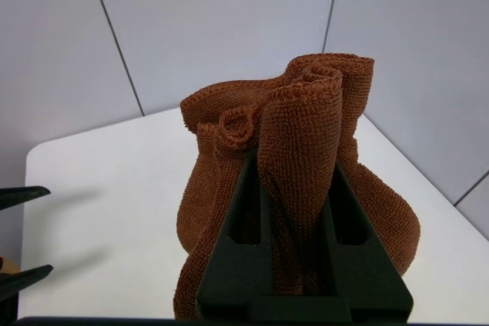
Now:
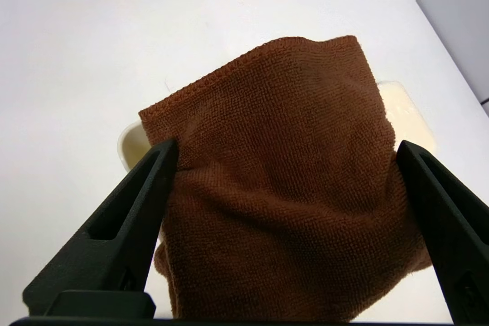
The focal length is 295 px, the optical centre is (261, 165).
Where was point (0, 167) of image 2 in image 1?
[119, 293]
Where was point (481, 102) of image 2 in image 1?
[454, 204]
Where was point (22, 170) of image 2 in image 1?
[133, 294]
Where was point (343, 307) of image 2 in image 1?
out of view
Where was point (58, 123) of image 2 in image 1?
[154, 258]
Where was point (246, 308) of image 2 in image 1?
out of view
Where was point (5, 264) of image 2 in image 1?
out of view
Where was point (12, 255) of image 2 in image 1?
out of view
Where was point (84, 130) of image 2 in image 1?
[170, 261]
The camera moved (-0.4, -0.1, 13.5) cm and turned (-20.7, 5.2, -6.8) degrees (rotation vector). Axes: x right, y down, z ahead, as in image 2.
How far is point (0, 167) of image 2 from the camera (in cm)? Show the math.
In image 1: (119, 293)
Lens distortion: small
With the camera's turn undone = (119, 293) rotated by (20.7, -5.2, 6.8) degrees = (89, 164)
Shift in x = 89 − 0 = 89 px
Pixels from centre = 89 − 261 = -172 px
Depth = (focal length × move right − pixels from centre × move ahead) ÷ shift = (295 × (-0.4) − (-172) × 13.5) ÷ 89 = (-118 − (-2322)) ÷ 89 = 2204 ÷ 89 = 24.8 cm
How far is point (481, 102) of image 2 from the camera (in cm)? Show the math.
In image 1: (454, 204)
Lens distortion: small
With the camera's turn undone = (454, 204) rotated by (20.7, -5.2, 6.8) degrees = (419, 117)
Shift in x = 419 − 481 = -62 px
Pixels from centre = 419 − 261 = 158 px
Depth = (focal length × move right − pixels from centre × move ahead) ÷ shift = (295 × (-0.4) − 158 × 13.5) ÷ (-62) = (-118 − 2133) ÷ (-62) = -2251 ÷ (-62) = 36.3 cm
